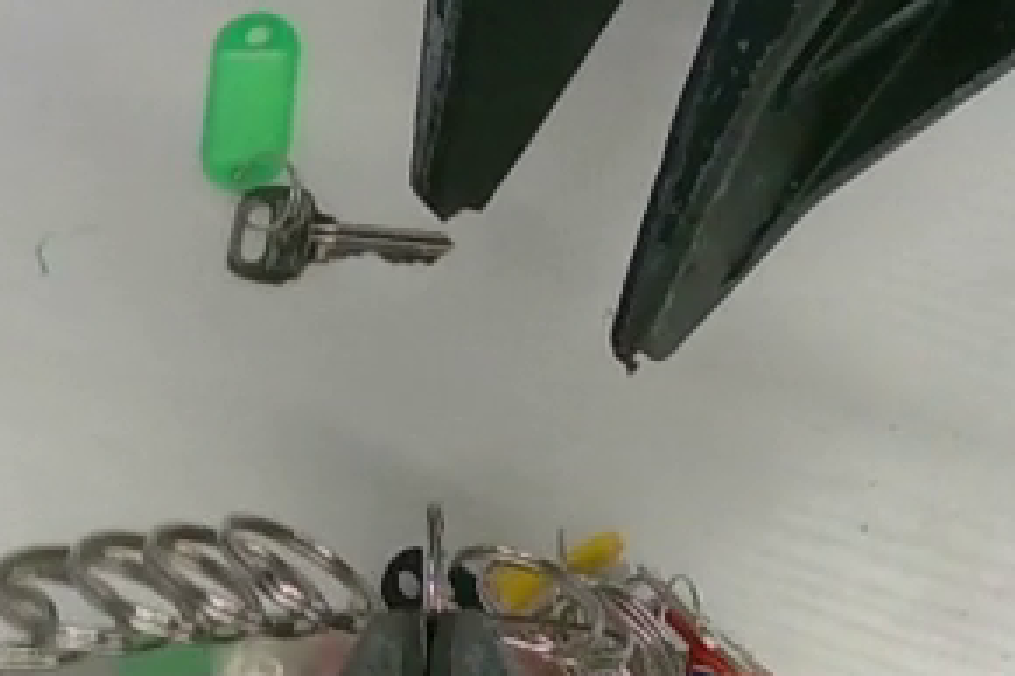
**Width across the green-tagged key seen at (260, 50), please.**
Approx. 2.2cm.

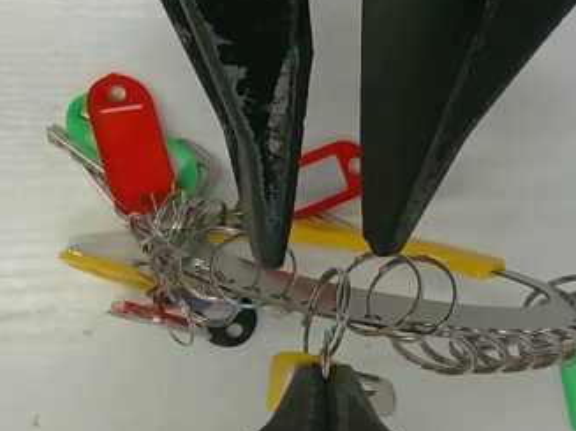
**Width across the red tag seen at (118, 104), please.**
Approx. 2.1cm.

